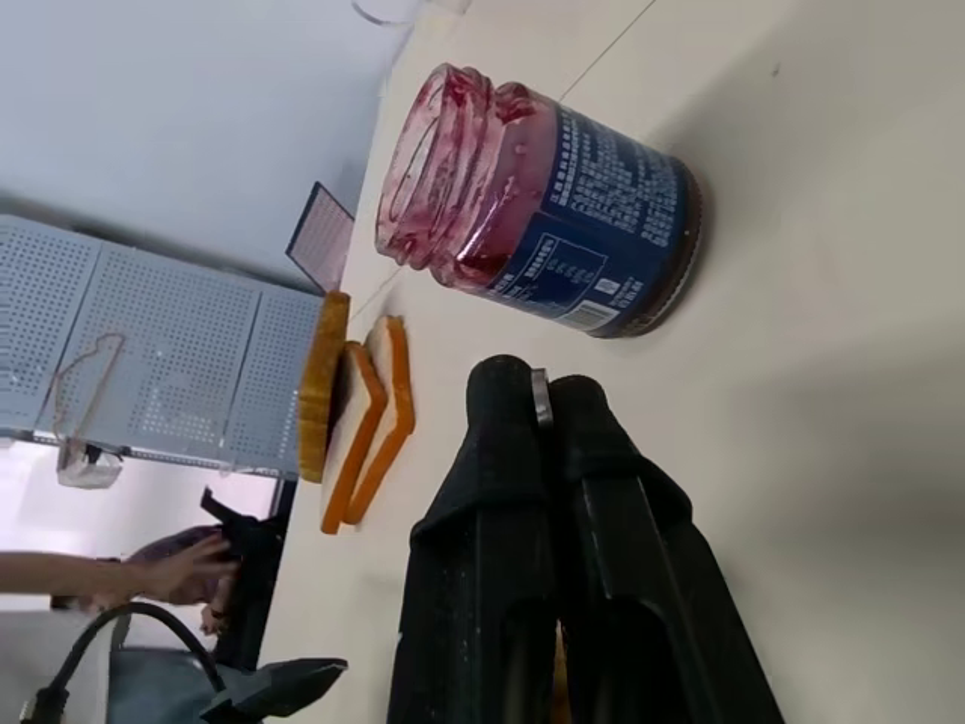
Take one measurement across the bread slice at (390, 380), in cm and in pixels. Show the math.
Actual size ~ 12.3 cm
Opposite edges: (376, 492), (398, 318)
Size in pixels = sqrt((398 - 376)**2 + (492 - 318)**2) = 175 px
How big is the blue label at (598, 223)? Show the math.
Actual size ~ 5.0 cm
Opposite edges: (560, 321), (631, 141)
Size in pixels = sqrt((631 - 560)**2 + (321 - 141)**2) = 193 px
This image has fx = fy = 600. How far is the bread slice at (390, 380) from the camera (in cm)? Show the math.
Depth = focal length * actual size / size in pixels = 600 * 12.3 / 175 = 42.2 cm
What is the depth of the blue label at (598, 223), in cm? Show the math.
Depth = focal length * actual size / size in pixels = 600 * 5.0 / 193 = 15.5 cm
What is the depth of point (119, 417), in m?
1.317
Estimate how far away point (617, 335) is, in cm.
17.6
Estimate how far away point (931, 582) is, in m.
0.100
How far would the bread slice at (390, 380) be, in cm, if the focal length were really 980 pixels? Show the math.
Depth = focal length * actual size / size in pixels = 980 * 12.3 / 175 = 68.9 cm
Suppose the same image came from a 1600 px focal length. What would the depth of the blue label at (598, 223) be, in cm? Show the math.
Depth = focal length * actual size / size in pixels = 1600 * 5.0 / 193 = 41.5 cm
